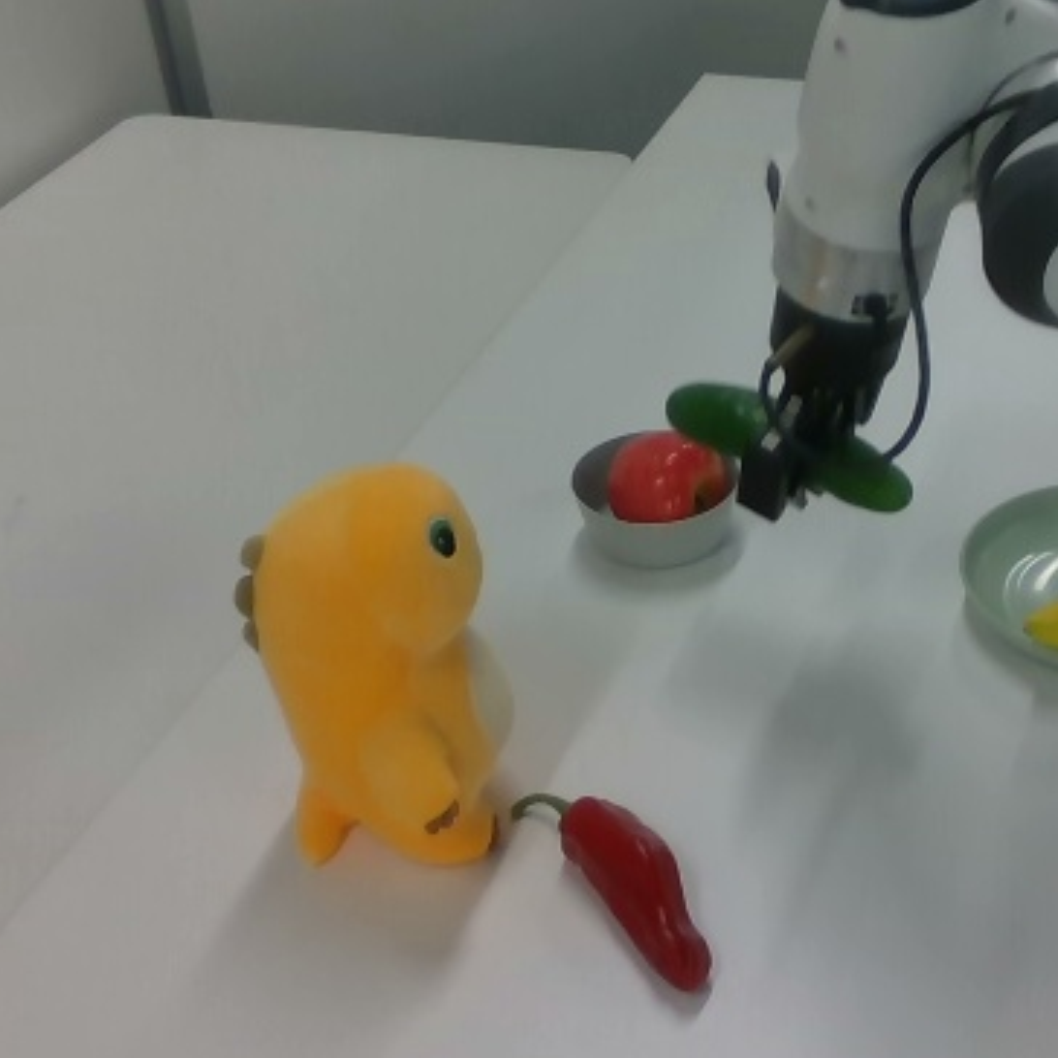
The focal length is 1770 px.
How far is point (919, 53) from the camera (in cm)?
82.3
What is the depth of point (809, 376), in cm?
98.1
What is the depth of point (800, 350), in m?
0.97
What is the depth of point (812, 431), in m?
1.02
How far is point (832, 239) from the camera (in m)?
0.91
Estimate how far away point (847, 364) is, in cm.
96.9
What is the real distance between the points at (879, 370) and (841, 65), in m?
0.19
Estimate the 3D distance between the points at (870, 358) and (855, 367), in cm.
0.9
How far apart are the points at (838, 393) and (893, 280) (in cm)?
11.5
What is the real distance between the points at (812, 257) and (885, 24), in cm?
13.6
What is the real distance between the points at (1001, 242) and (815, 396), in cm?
18.8
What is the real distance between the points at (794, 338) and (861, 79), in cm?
17.1
